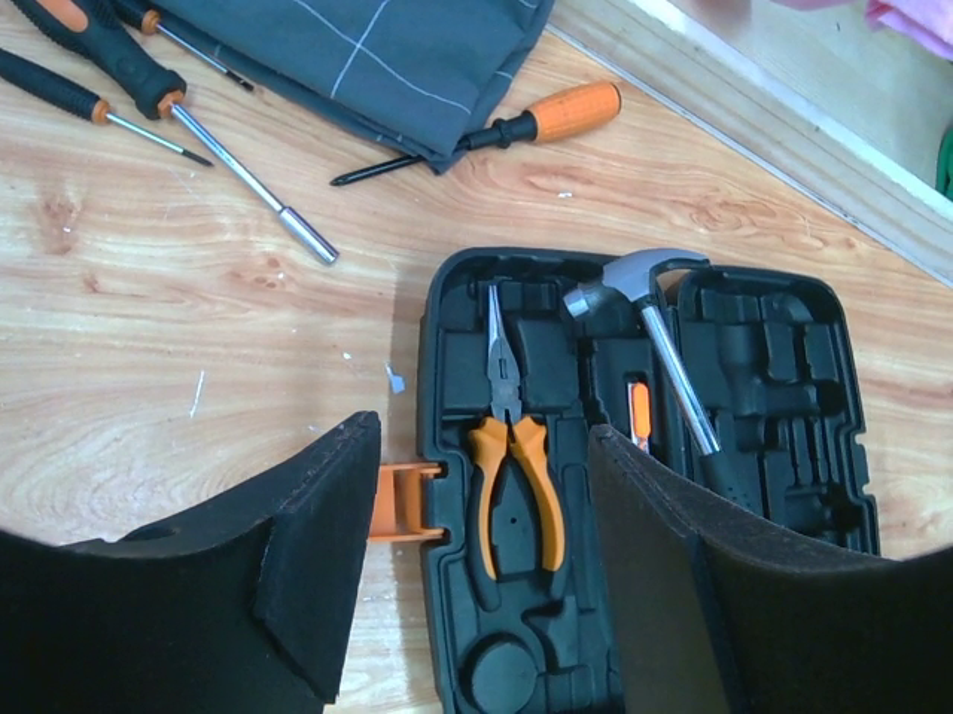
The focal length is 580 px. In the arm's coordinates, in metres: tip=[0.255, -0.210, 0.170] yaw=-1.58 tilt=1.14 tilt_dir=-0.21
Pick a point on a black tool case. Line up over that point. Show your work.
Black tool case: at (521, 643)
Where the gripper would land: (362, 462)
Error right in the picture ≈ 0.083 m
Error up in the picture ≈ -0.087 m
Picture right, in the arm's axes = (cos(yaw), sin(yaw)) = (cos(-1.58), sin(-1.58)) = (-0.009, -1.000)
Picture up, in the arm's axes = (-sin(yaw), cos(yaw)) = (1.000, -0.009)
Move = error right × picture right + error up × picture up = 0.083 × (-0.009, -1.000) + (-0.087) × (1.000, -0.009) = (-0.088, -0.082) m
New position = tip + move = (0.255, -0.210) + (-0.088, -0.082) = (0.167, -0.292) m
Length of the move = √((-0.088)² + (-0.082)²) = 0.120 m
Lined up already (within 0.02 m)? 0.120 ≥ 0.02, so no
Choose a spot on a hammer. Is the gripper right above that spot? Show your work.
Hammer: at (630, 275)
Where the gripper would land: (362, 462)
Error right in the picture ≈ 0.114 m
Error up in the picture ≈ 0.093 m
Picture right, in the arm's axes = (cos(yaw), sin(yaw)) = (cos(-1.58), sin(-1.58)) = (-0.009, -1.000)
Picture up, in the arm's axes = (-sin(yaw), cos(yaw)) = (1.000, -0.009)
Move = error right × picture right + error up × picture up = 0.114 × (-0.009, -1.000) + 0.093 × (1.000, -0.009) = (0.092, -0.115) m
New position = tip + move = (0.255, -0.210) + (0.092, -0.115) = (0.347, -0.325) m
Length of the move = √(0.092² + (-0.115)²) = 0.147 m
Lined up (within 0.02 m)? 0.147 ≥ 0.02, so no
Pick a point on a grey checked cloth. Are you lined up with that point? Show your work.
Grey checked cloth: at (411, 75)
Where the gripper would land: (362, 462)
Error right in the picture ≈ 0.005 m
Error up in the picture ≈ 0.201 m
Picture right, in the arm's axes = (cos(yaw), sin(yaw)) = (cos(-1.58), sin(-1.58)) = (-0.009, -1.000)
Picture up, in the arm's axes = (-sin(yaw), cos(yaw)) = (1.000, -0.009)
Move = error right × picture right + error up × picture up = 0.005 × (-0.009, -1.000) + 0.201 × (1.000, -0.009) = (0.201, -0.007) m
New position = tip + move = (0.255, -0.210) + (0.201, -0.007) = (0.456, -0.217) m
Length of the move = √(0.201² + (-0.007)²) = 0.201 m
Lined up (within 0.02 m)? 0.201 ≥ 0.02, so no
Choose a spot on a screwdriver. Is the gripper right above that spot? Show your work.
Screwdriver: at (584, 107)
Where the gripper would land: (362, 462)
Error right in the picture ≈ 0.110 m
Error up in the picture ≈ 0.212 m
Picture right, in the arm's axes = (cos(yaw), sin(yaw)) = (cos(-1.58), sin(-1.58)) = (-0.009, -1.000)
Picture up, in the arm's axes = (-sin(yaw), cos(yaw)) = (1.000, -0.009)
Move = error right × picture right + error up × picture up = 0.110 × (-0.009, -1.000) + 0.212 × (1.000, -0.009) = (0.211, -0.112) m
New position = tip + move = (0.255, -0.210) + (0.211, -0.112) = (0.466, -0.322) m
Length of the move = √(0.211² + (-0.112)²) = 0.239 m
Lined up (within 0.02 m)? 0.239 ≥ 0.02, so no
